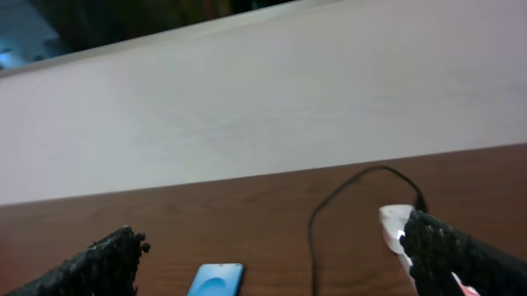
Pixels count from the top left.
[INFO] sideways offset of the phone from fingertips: Left: 6.6 cm
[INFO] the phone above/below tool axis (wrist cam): Down: 27.2 cm
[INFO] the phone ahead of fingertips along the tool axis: 20.0 cm
